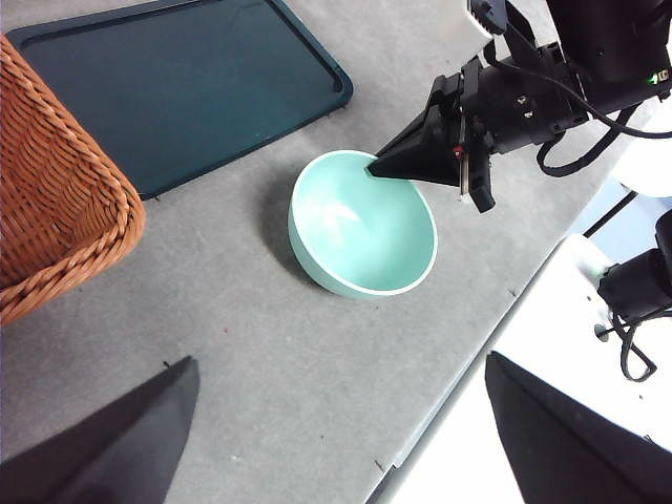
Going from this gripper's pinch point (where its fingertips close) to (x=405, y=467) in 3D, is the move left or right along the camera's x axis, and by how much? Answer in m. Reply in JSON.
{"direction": "right", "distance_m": 0.043}

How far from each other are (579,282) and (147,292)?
16.91 inches

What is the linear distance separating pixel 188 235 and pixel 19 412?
14.7cm

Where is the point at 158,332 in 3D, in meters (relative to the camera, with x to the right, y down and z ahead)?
(-0.121, 0.052, 0.311)

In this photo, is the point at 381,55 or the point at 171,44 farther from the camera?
the point at 381,55

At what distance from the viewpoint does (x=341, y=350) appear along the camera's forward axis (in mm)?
361

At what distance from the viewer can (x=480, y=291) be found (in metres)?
0.449

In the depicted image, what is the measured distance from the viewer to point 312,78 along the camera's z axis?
1.558 ft

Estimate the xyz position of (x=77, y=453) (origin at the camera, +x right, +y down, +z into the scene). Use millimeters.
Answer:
(-44, 33, 79)

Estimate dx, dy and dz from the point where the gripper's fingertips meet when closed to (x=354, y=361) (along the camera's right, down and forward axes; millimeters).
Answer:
(7, 53, 238)

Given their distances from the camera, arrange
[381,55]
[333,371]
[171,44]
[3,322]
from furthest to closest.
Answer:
[381,55] > [171,44] > [333,371] > [3,322]

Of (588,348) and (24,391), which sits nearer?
(24,391)

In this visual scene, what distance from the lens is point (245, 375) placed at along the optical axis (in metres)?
0.322

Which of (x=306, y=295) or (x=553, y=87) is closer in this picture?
(x=553, y=87)

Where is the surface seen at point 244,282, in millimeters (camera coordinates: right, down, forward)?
(-74, 22, 352)

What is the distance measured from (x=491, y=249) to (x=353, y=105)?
20.3 centimetres

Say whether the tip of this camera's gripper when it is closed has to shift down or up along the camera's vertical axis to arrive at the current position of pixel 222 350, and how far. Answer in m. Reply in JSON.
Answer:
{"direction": "down", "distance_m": 0.037}

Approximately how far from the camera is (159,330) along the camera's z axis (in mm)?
312

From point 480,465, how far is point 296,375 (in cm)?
16.1

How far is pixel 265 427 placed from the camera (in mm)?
313

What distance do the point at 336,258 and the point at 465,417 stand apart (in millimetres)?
163

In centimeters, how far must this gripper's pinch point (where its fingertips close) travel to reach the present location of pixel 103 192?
21.7

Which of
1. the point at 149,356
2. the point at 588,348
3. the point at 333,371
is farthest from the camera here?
the point at 588,348

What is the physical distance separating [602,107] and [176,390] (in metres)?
0.307

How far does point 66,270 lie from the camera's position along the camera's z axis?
24.3 cm

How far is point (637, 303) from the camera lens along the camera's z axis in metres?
0.473

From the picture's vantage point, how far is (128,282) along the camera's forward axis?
1.039ft
